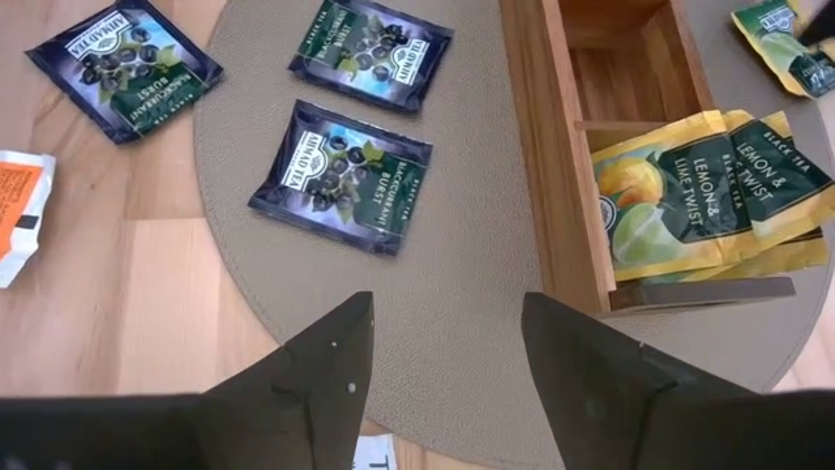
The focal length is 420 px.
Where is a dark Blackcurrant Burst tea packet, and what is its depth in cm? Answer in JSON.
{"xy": [341, 189], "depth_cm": 21.2}
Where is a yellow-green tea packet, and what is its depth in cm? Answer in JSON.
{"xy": [676, 221], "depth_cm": 18.0}
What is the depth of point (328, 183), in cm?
21.2
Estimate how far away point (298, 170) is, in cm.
21.0
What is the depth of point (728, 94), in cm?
26.9
